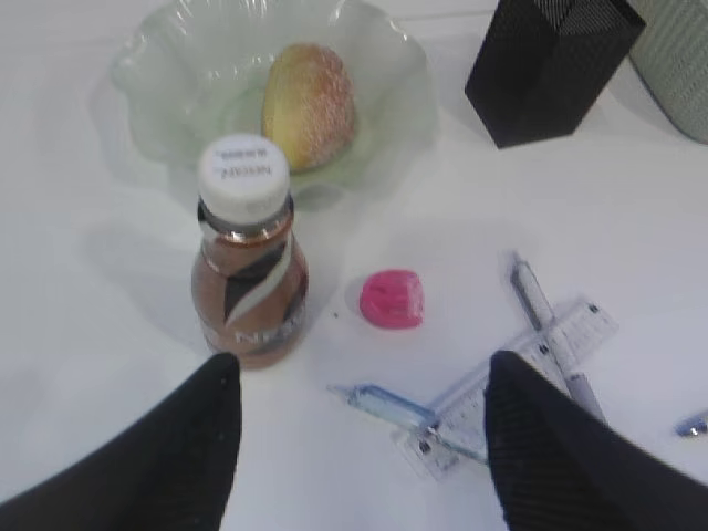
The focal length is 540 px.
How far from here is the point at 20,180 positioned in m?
0.37

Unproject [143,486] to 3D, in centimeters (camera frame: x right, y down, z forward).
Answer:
(-2.7, 3.1, 7.1)

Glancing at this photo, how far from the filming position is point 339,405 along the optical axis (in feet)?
1.04

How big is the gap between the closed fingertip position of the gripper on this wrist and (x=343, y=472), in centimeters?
20.2

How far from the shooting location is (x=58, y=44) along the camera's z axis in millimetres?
437

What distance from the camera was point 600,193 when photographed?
1.412 ft

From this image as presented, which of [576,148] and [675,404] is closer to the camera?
[675,404]

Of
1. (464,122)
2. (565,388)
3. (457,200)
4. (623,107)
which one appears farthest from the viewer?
(623,107)

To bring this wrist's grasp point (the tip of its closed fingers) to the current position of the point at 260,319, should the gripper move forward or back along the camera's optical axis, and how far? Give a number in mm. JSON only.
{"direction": "forward", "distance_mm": 133}

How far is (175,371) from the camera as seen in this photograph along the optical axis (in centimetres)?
31.7

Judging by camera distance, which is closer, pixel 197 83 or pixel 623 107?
pixel 197 83

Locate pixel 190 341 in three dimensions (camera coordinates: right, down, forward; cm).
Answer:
(-9.8, 5.6, 32.7)

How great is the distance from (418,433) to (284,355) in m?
0.09

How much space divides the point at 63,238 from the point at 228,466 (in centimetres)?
29.6

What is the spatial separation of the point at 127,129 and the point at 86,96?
46mm

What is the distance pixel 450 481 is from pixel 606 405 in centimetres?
11.3

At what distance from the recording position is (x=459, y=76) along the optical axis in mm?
481

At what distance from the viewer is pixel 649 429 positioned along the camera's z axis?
335 millimetres

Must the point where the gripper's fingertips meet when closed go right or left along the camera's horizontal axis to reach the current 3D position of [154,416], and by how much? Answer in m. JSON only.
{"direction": "left", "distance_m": 0.035}

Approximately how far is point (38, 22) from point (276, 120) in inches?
9.65

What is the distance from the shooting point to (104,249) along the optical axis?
351mm

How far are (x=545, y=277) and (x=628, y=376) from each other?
0.08m

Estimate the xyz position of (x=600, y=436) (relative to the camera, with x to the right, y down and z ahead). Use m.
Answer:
(0.038, 0.029, 0.084)

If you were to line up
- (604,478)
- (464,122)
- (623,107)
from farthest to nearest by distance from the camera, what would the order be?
(623,107)
(464,122)
(604,478)

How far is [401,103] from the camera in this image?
15.60 inches

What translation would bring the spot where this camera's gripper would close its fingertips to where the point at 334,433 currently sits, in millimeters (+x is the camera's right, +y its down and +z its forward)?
(-14, 73, 189)

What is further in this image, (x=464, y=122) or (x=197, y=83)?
(x=464, y=122)
